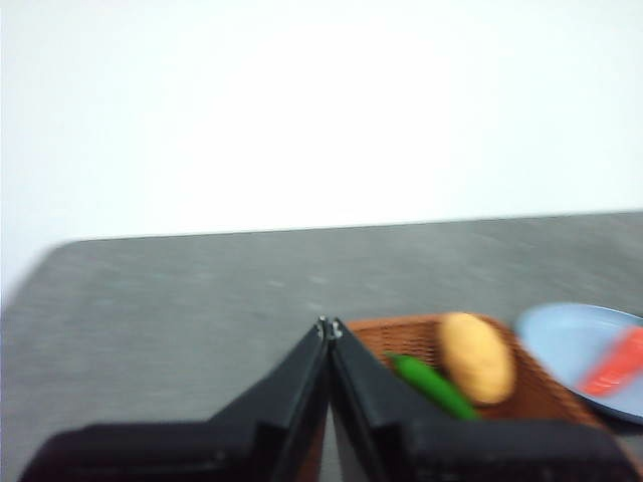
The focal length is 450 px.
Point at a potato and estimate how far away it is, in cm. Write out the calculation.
Position in the image: (476, 356)
Endpoints: (450, 376), (500, 337)
Apparent span = √((500 − 450)² + (376 − 337)²) = 63 px
Physical span ≈ 6.2 cm
Distance from the camera = focal length × physical span ÷ apparent span = 450 × 6.2 ÷ 63 = 44.3 cm
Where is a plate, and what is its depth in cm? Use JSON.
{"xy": [570, 336], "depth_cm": 55.8}
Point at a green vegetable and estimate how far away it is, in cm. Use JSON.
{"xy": [423, 377], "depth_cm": 43.8}
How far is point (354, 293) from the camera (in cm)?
64.2
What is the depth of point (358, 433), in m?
0.084
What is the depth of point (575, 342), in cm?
54.8
